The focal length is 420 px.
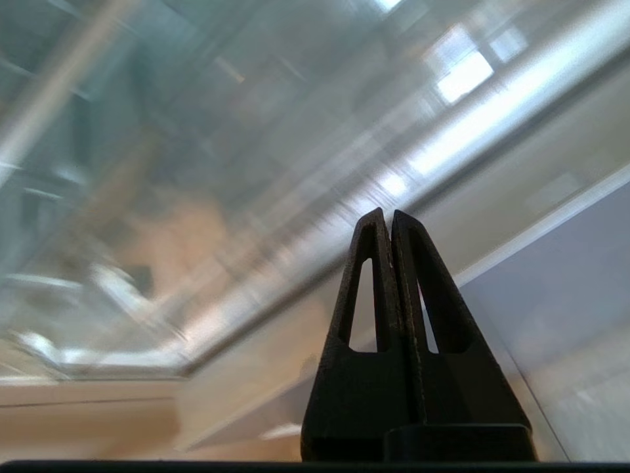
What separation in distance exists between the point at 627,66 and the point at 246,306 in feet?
1.034

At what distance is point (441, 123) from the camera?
0.861ft

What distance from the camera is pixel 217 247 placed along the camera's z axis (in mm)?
333

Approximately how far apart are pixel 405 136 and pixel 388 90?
3.2cm

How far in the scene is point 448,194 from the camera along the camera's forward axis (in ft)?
0.967

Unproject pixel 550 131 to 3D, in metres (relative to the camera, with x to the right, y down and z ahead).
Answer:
(0.154, -0.069, 0.264)

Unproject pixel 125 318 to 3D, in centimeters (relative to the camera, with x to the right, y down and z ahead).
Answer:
(-15.4, 6.7, 36.1)

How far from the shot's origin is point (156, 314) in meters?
0.366

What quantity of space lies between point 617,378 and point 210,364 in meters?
0.833

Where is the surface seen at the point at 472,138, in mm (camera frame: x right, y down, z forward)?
(101, -63, 265)

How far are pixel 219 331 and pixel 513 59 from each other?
0.999 ft

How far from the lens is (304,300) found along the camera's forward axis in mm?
349

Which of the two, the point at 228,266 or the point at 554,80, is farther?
the point at 228,266

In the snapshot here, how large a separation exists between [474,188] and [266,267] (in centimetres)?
16.5

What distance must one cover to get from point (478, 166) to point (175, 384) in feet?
1.101

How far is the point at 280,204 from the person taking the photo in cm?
31.5

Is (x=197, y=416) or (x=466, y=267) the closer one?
(x=466, y=267)

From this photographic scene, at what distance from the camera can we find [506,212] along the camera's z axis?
0.270 metres

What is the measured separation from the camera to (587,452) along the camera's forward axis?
2.638 feet

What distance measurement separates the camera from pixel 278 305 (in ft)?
1.158

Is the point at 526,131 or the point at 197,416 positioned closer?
the point at 526,131
